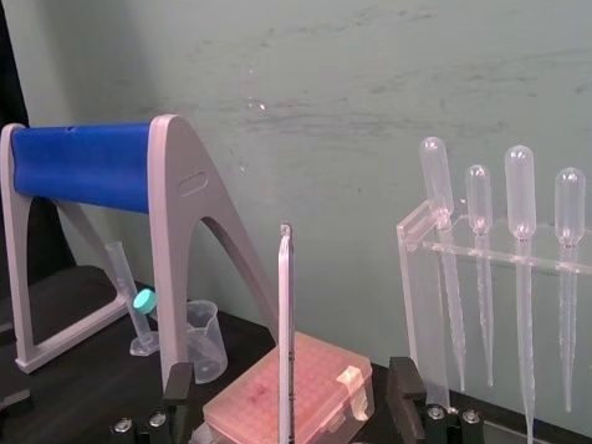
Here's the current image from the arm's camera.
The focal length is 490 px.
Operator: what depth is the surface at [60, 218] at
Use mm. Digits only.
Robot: 1345
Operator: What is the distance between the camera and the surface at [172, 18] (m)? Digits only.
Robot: 0.839
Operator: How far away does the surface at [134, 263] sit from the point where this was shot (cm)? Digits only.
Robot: 132.9
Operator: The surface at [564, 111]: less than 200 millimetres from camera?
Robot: No.
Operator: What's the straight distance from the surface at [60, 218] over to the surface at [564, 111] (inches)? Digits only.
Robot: 49.5
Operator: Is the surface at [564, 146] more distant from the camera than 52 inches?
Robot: No.
